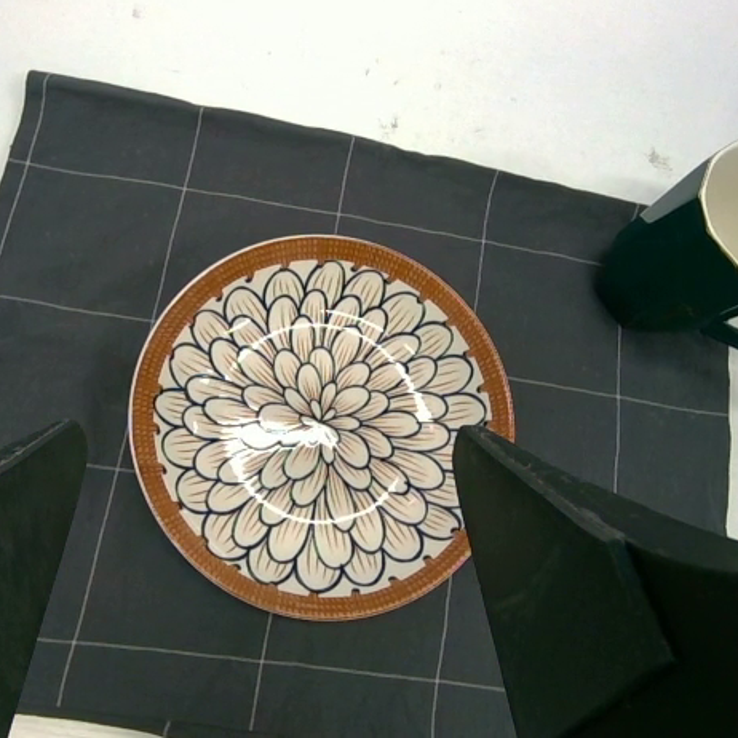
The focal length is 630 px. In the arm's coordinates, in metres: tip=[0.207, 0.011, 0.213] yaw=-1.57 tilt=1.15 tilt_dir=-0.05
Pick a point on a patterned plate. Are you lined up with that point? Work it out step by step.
Patterned plate: pixel (310, 377)
Going straight down, the gripper lands at: (239, 489)
Offset right in the image: about 0.040 m
Offset up in the image: about 0.064 m
Image right, in the arm's axes = (cos(yaw), sin(yaw)) = (cos(-1.57), sin(-1.57)) = (0.001, -1.000)
Image up, in the arm's axes = (-sin(yaw), cos(yaw)) = (1.000, 0.001)
Move = offset right * image right + offset up * image up = 0.040 * (0.001, -1.000) + 0.064 * (1.000, 0.001) = (0.064, -0.040) m
Target = tip + move = (0.207, 0.011) + (0.064, -0.040) = (0.271, -0.029) m
Length of the move = sqrt(0.064^2 + (-0.040)^2) = 0.075 m
Lined up (within 0.02 m)? 0.075 >= 0.02, so no
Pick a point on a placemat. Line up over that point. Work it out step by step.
Placemat: pixel (130, 187)
Going straight down, the gripper lands at: (239, 489)
Offset right in the image: about -0.072 m
Offset up in the image: about 0.182 m
Image right, in the arm's axes = (cos(yaw), sin(yaw)) = (cos(-1.57), sin(-1.57)) = (0.001, -1.000)
Image up, in the arm's axes = (-sin(yaw), cos(yaw)) = (1.000, 0.001)
Move = offset right * image right + offset up * image up = -0.072 * (0.001, -1.000) + 0.182 * (1.000, 0.001) = (0.182, 0.072) m
Target = tip + move = (0.207, 0.011) + (0.182, 0.072) = (0.389, 0.083) m
Length of the move = sqrt(0.182^2 + 0.072^2) = 0.196 m
Lined up before moving (within 0.02 m)? 0.196 >= 0.02, so no
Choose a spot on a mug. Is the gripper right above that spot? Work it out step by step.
Mug: pixel (719, 251)
Going straight down, the gripper lands at: (239, 489)
Offset right in the image: about 0.223 m
Offset up in the image: about 0.108 m
Image right, in the arm's axes = (cos(yaw), sin(yaw)) = (cos(-1.57), sin(-1.57)) = (0.001, -1.000)
Image up, in the arm's axes = (-sin(yaw), cos(yaw)) = (1.000, 0.001)
Move = offset right * image right + offset up * image up = 0.223 * (0.001, -1.000) + 0.108 * (1.000, 0.001) = (0.108, -0.223) m
Target = tip + move = (0.207, 0.011) + (0.108, -0.223) = (0.315, -0.212) m
Length of the move = sqrt(0.108^2 + (-0.223)^2) = 0.248 m
Lined up (within 0.02 m)? 0.248 >= 0.02, so no
